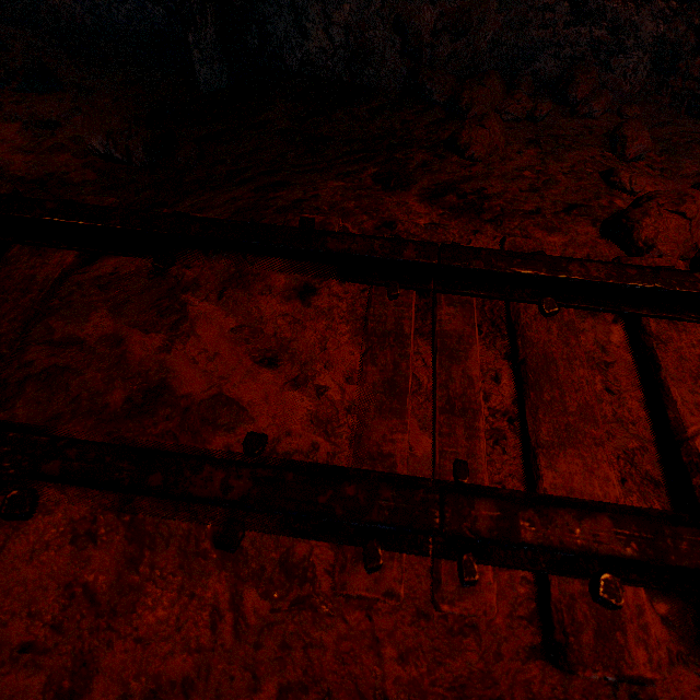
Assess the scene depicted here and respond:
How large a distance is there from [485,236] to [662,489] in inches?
35.9

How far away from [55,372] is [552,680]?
133 centimetres

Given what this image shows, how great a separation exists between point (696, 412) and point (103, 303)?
5.47ft

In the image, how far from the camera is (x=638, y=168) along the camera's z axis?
1845mm

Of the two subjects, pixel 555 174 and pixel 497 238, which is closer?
pixel 497 238

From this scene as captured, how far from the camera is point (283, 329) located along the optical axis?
0.99 meters

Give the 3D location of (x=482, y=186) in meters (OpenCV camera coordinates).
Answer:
(0.58, -0.71, 1.52)

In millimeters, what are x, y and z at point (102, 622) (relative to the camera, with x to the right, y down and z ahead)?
(-456, 502, 644)

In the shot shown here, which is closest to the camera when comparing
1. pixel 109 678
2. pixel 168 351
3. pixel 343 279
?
pixel 109 678

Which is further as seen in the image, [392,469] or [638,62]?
[638,62]

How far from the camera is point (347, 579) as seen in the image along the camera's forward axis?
2.32 feet

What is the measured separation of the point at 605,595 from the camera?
2.21ft

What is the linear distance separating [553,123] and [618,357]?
1730mm

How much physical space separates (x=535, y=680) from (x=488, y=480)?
38 centimetres

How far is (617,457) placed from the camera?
913mm

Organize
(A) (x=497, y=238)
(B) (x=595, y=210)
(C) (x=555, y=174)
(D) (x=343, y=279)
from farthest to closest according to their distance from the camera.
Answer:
1. (C) (x=555, y=174)
2. (B) (x=595, y=210)
3. (A) (x=497, y=238)
4. (D) (x=343, y=279)

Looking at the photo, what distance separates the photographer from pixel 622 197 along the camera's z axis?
1581 mm

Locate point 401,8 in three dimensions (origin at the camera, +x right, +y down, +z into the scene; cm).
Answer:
(30, -197, 201)

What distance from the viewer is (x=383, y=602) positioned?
70 centimetres

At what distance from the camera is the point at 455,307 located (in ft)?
3.51

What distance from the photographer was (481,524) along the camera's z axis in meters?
0.68

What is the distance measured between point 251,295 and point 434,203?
844 millimetres

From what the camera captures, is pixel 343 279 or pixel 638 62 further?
pixel 638 62
